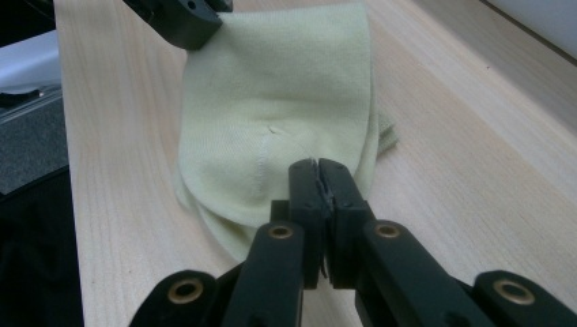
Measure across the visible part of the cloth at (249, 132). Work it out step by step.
Physical span ≈ 6.9 cm
Edges: (178, 150), (371, 102)
Span in pixels = √((371 - 178)² + (150 - 102)²) = 199 px
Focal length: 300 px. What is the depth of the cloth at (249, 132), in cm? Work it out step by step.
Distance = focal length × physical span / span in pixels = 300 × 6.9 / 199 = 10.4 cm
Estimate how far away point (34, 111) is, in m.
1.114
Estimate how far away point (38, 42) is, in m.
1.304
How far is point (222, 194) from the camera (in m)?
0.099
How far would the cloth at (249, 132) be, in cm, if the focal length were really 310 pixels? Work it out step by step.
Distance = focal length × physical span / span in pixels = 310 × 6.9 / 199 = 10.7 cm
